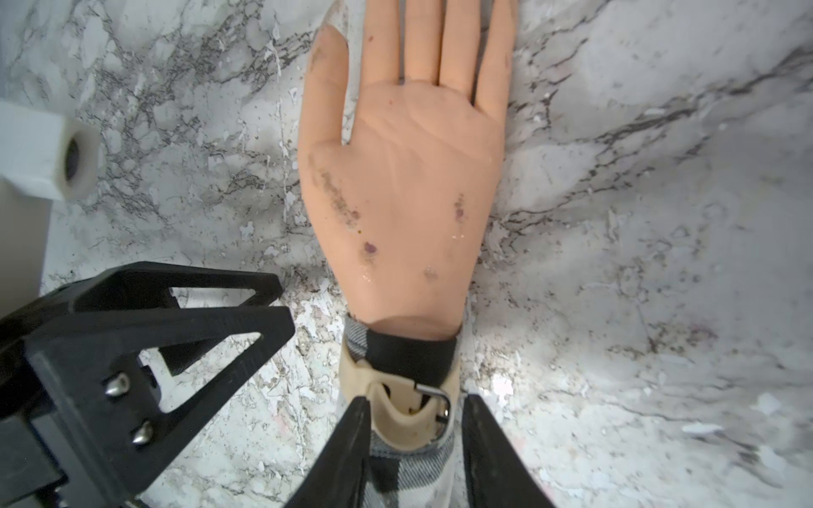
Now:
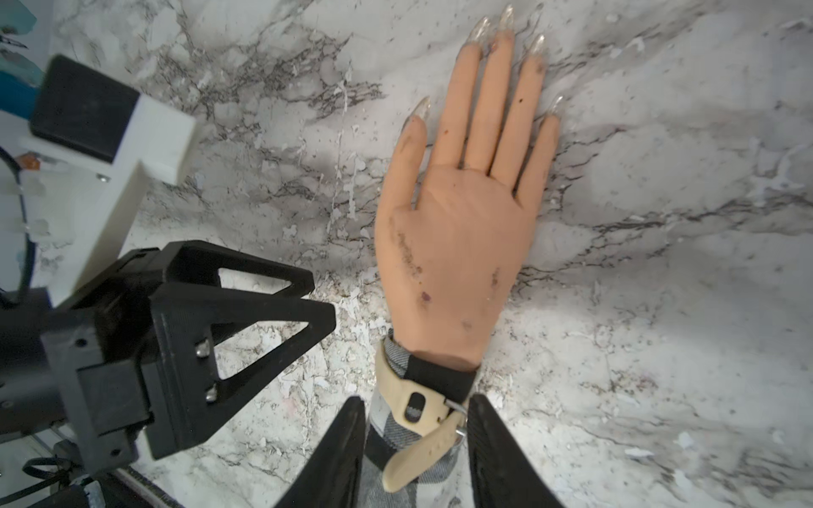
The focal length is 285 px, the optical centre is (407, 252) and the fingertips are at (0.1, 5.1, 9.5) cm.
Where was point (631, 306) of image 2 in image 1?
[663, 234]
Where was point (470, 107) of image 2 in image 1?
[398, 2]
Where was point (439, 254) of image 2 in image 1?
[380, 190]
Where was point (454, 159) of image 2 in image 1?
[390, 73]
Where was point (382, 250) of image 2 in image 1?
[308, 201]
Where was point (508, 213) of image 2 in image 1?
[466, 123]
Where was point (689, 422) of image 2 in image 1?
[770, 378]
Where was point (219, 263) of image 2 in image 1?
[165, 282]
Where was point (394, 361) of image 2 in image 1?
[353, 341]
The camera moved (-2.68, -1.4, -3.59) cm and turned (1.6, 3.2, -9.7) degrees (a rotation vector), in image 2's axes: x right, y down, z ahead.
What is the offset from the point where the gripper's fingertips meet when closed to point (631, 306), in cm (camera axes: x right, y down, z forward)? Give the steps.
Match in image 1: (663, 234)
Lens distortion: small, but non-square pixels can throw off triangulation
Depth ≈ 15.1 cm
Right of the camera ≈ 11.8 cm
Down from the camera ≈ 2.7 cm
From the fingertips = (right, down, depth) - fingertips = (11.8, 2.7, 15.1) - (0.1, 5.1, 9.5) = (11.7, -2.4, 5.6) cm
If I closed now, would that point be between the fingertips? no
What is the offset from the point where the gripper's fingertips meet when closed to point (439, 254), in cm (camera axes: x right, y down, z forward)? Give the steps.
Match in image 1: (380, 190)
Lens distortion: small
With the camera's turn undone = (380, 190) rotated by (-1.6, -3.2, 9.7) degrees = (374, 193)
Disparity in x = 374 - 439 = -65 px
Pixels from centre = 374 - 407 = -33 px
Depth = (focal length * move right - pixels from centre * move ahead) / disparity = (285 * (-2.68) - (-33) * (-3.59)) / (-65) = (-763.8 - 118.47) / (-65) = -882.27 / (-65) = 13.6 cm
Right of the camera = (x - centre x) * depth / focal length = (439 - 407) * 13.6 / 285 = 1.5 cm
Down from the camera = (y - centre y) * depth / focal length = (254 - 252) * 13.6 / 285 = 0.1 cm
From the fingertips = (right, down, depth) - fingertips = (1.5, 0.1, 13.6) - (0.1, 5.1, 9.5) = (1.4, -5.0, 4.1) cm
If I closed now, would that point be between the fingertips? no
